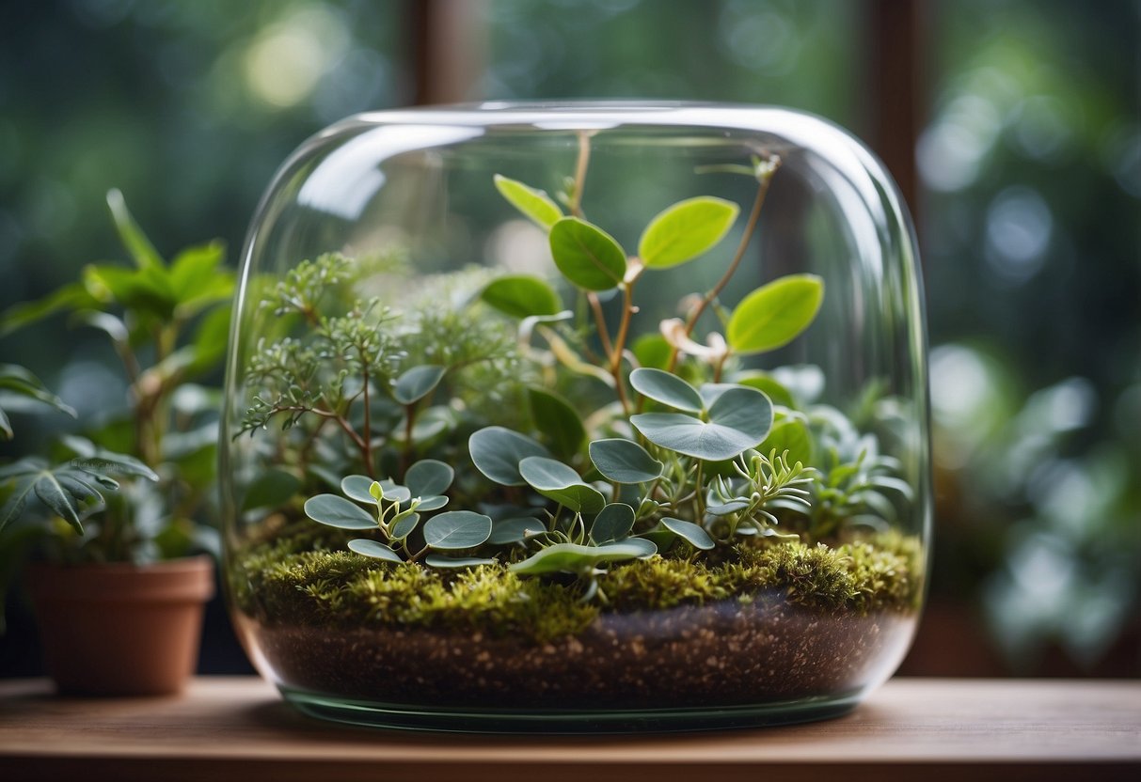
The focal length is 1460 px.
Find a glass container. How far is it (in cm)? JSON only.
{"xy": [579, 417], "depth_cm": 63.0}
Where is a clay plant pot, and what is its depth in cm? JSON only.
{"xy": [121, 624], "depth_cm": 69.7}
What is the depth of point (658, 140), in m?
0.66
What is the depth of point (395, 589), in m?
0.57
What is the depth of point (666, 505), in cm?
59.5
